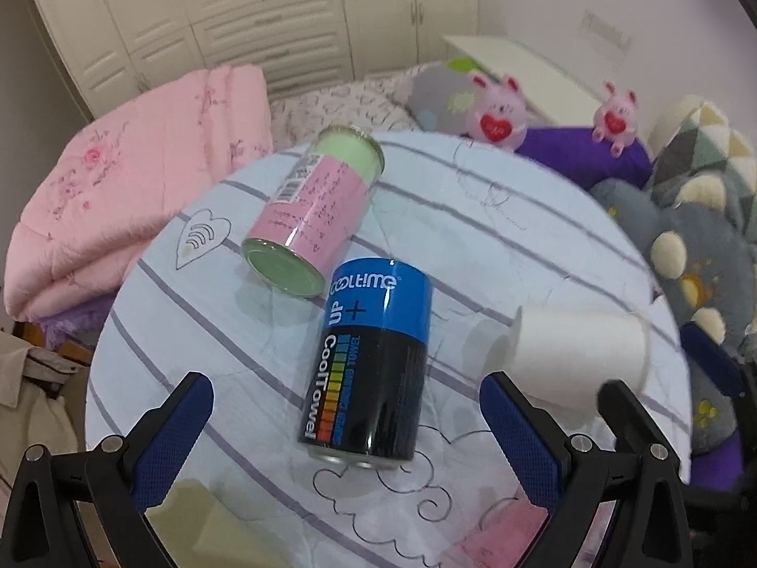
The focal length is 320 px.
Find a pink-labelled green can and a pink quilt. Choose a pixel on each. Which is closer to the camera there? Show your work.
Pink-labelled green can: at (294, 246), depth ≈ 19.7 cm
Pink quilt: at (143, 160), depth ≈ 71.1 cm
Comparison: 19.7 < 71.1
Closer: pink-labelled green can
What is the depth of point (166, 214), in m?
0.615
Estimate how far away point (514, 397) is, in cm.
8.7
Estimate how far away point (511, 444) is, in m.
0.080
